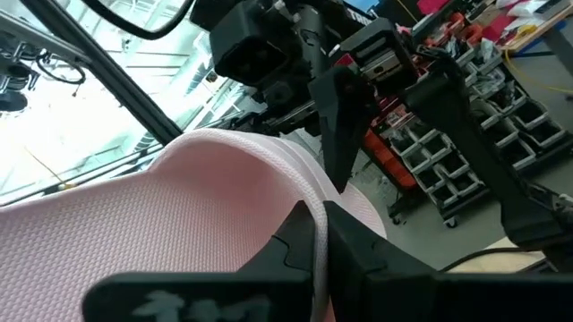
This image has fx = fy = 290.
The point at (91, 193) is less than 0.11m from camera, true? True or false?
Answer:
false
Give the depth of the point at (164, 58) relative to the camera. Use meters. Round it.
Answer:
3.7
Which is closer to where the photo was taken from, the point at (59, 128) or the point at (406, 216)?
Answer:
point at (406, 216)
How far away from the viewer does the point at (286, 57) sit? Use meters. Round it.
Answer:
0.2
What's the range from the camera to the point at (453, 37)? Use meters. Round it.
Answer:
1.7
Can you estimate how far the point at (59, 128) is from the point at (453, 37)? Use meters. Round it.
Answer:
3.8
